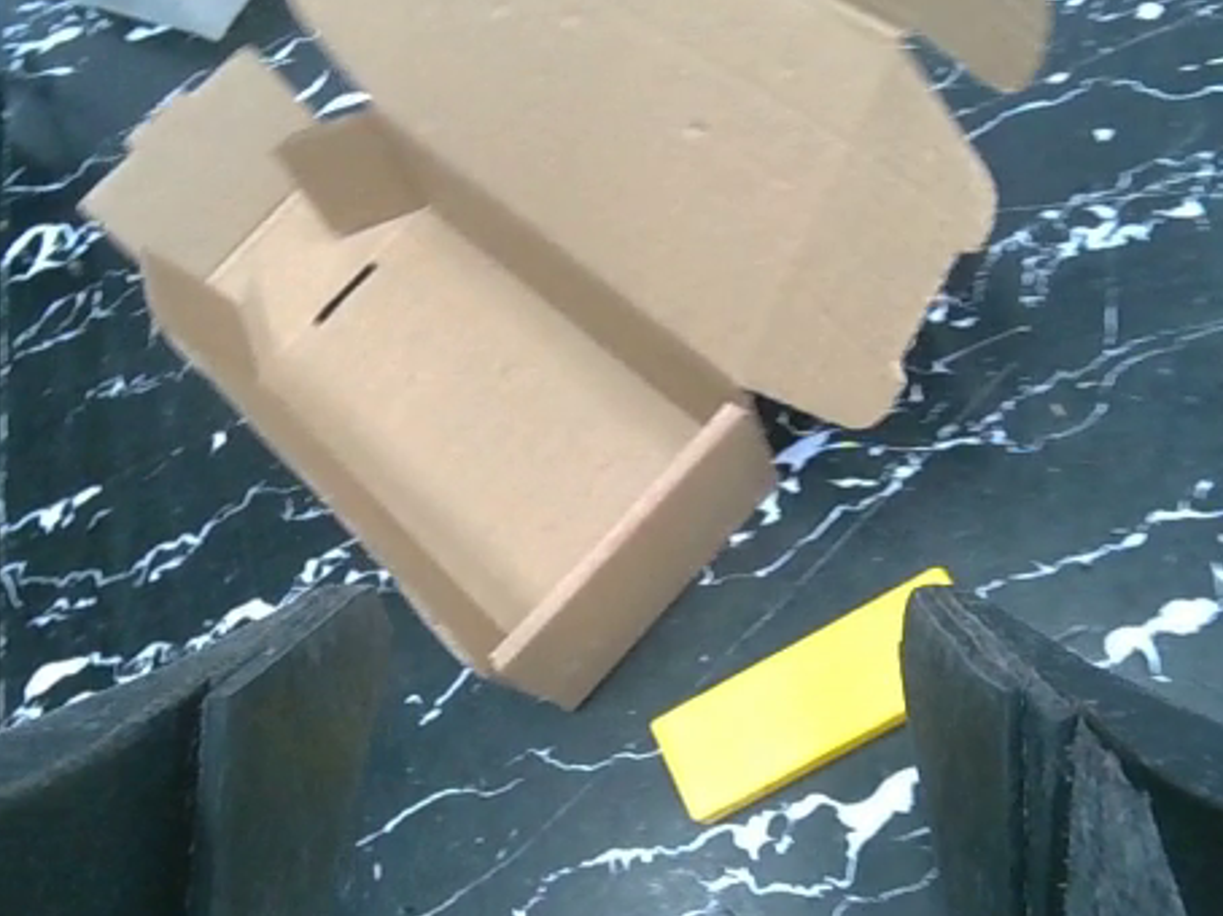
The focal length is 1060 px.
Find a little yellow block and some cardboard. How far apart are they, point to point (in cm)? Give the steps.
Little yellow block: at (817, 696), depth ≈ 27.2 cm
Cardboard: at (650, 181), depth ≈ 27.8 cm
Difference across the image ≈ 14.1 cm
Depth difference = 27.8 − 27.2 = 0.6 cm
Distance = √(difference across the image² + depth difference²) = √(14.1² + 0.6²) = 14.1 cm
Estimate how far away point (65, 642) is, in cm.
36.8
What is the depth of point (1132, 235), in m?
0.31
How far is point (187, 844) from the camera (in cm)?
9.4
